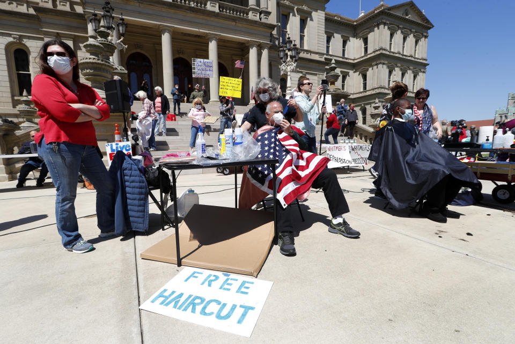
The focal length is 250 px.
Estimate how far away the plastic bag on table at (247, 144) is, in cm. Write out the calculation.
Edges: (231, 148), (260, 148)
True size ≈ 29.4 cm
Apparent size = 260 - 231 = 29 px
Depth = focal length · true size / apparent size = 250 · 29.4 / 29 = 253.4 cm
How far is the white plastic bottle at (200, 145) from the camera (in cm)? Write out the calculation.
Edges: (200, 131), (200, 156)
True size ≈ 27.3 cm
Apparent size = 156 - 131 = 25 px
Depth = focal length · true size / apparent size = 250 · 27.3 / 25 = 273.0 cm
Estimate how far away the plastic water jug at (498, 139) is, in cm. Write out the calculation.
Edges: (499, 128), (497, 148)
True size ≈ 41.1 cm
Apparent size = √((499 - 497)² + (148 - 128)²) = 20 px
Depth = focal length · true size / apparent size = 250 · 41.1 / 20 = 513.8 cm
